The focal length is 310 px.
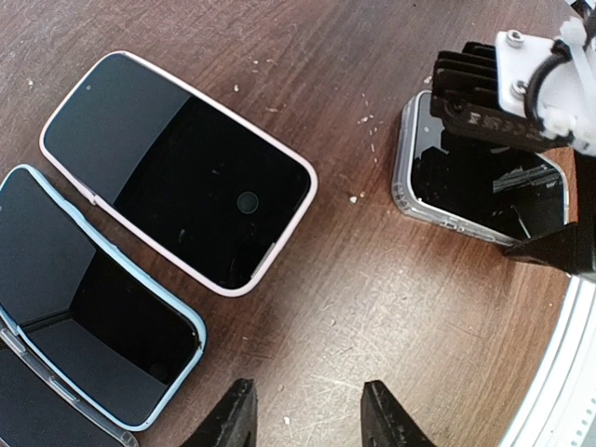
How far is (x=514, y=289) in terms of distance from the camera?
6.87 inches

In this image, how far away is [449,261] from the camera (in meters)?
0.168

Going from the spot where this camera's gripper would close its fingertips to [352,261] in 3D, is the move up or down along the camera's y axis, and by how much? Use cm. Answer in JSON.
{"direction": "up", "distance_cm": 3.9}

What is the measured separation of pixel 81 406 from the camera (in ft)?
0.383

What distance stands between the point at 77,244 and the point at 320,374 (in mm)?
139

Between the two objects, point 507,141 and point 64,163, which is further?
point 64,163

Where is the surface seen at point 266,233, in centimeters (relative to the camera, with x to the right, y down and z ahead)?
(-1.8, 0.0, 14.3)

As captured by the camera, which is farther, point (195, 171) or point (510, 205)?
point (510, 205)

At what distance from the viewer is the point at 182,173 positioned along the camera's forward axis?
140 mm

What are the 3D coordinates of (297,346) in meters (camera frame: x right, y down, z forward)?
(-0.004, 0.057, 0.149)

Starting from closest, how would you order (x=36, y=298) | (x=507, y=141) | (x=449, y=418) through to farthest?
(x=507, y=141)
(x=36, y=298)
(x=449, y=418)

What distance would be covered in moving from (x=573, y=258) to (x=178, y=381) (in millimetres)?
188

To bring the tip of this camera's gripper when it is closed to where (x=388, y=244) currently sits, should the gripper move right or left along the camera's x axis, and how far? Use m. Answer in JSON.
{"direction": "right", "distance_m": 0.043}

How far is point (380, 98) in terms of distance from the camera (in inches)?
6.88

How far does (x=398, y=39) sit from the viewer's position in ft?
0.605

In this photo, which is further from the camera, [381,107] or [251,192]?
[381,107]

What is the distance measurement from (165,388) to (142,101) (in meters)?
0.144

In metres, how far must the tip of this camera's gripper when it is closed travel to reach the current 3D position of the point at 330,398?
0.065

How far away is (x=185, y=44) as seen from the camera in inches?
6.29

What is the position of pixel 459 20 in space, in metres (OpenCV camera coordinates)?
(0.129, -0.179, 0.201)

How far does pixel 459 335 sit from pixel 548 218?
0.106 m

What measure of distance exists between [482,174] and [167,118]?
0.178 m

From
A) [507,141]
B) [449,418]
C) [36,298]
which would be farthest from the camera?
[449,418]

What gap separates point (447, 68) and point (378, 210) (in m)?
0.088

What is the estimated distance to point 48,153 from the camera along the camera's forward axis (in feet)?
0.418

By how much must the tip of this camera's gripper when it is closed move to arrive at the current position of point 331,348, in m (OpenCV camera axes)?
(0.012, 0.006, 0.059)

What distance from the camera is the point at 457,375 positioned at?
16.1 cm
